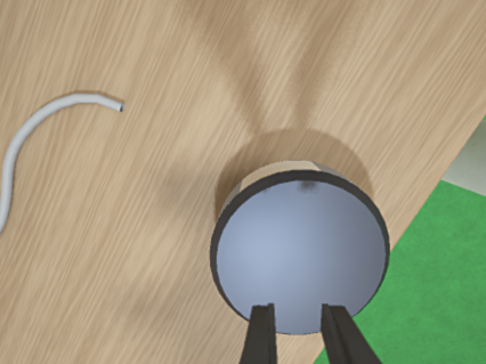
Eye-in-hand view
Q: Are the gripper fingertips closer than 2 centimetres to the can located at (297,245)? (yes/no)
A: No.
